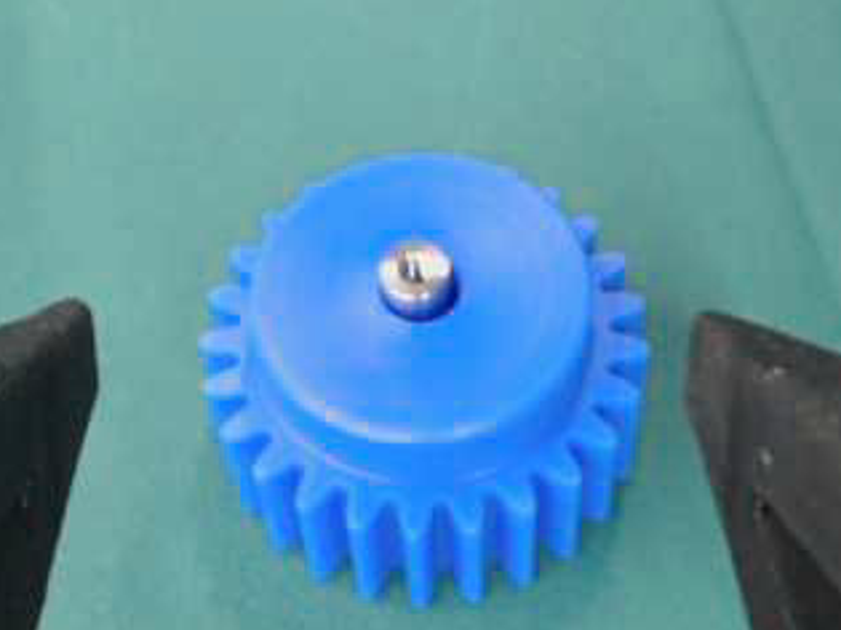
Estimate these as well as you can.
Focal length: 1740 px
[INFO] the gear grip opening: 0.077 m
